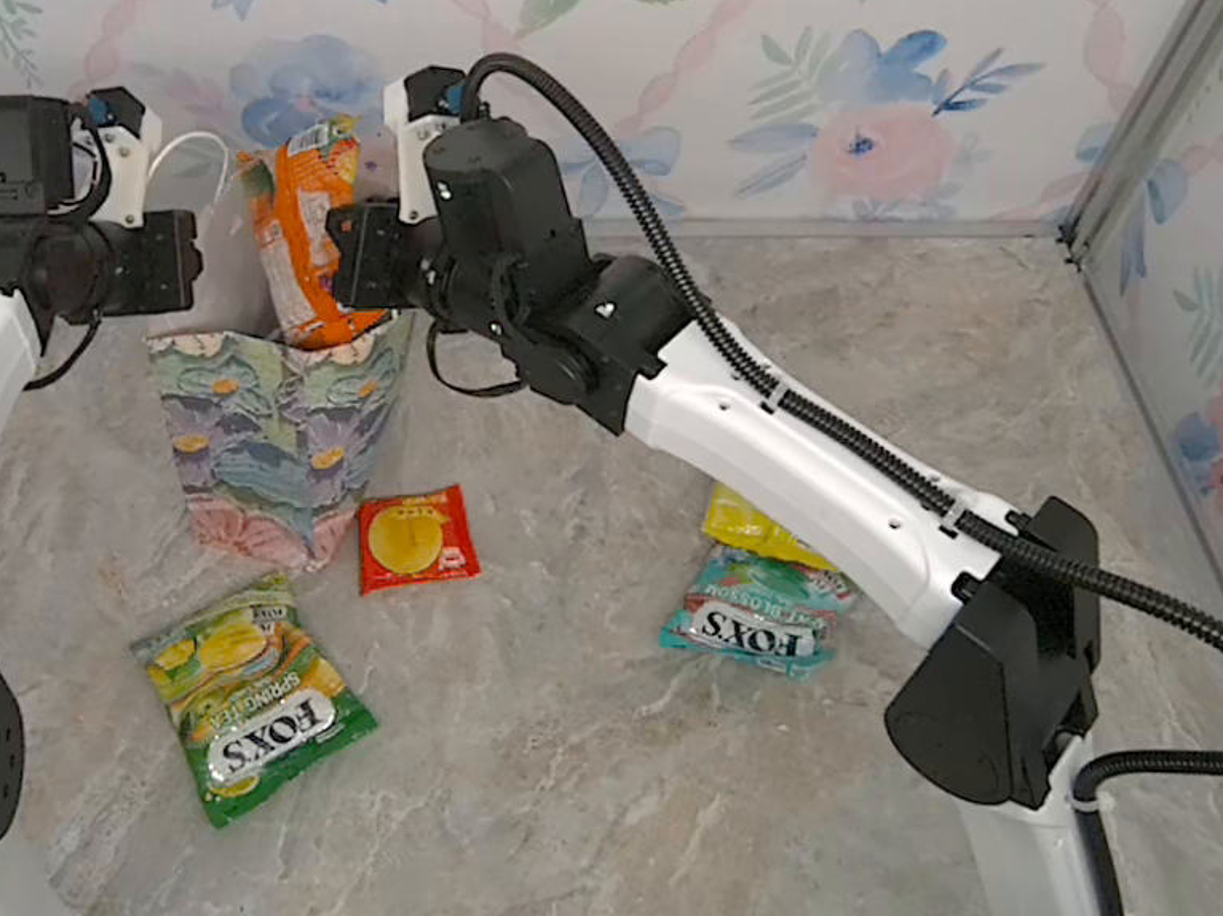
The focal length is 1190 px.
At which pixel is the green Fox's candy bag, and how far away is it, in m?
(259, 706), 0.883 m
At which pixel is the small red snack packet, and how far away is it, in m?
(411, 541), 0.989 m
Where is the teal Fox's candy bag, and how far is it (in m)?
(778, 613), 0.919 m
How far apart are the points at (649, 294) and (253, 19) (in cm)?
61.2
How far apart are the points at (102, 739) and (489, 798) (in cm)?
29.2
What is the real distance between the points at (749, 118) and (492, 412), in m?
0.391
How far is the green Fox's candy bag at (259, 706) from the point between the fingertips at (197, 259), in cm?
33.3
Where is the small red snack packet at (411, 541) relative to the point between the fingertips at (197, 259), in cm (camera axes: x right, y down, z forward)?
15.3, 22.5, 11.6
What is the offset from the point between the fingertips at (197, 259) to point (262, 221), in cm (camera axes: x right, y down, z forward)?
5.1, -2.6, -2.0
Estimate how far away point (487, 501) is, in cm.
102.6
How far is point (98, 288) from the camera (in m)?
0.725
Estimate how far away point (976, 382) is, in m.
1.115
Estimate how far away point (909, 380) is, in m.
1.118
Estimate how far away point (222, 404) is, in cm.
85.9
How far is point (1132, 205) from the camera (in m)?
1.200
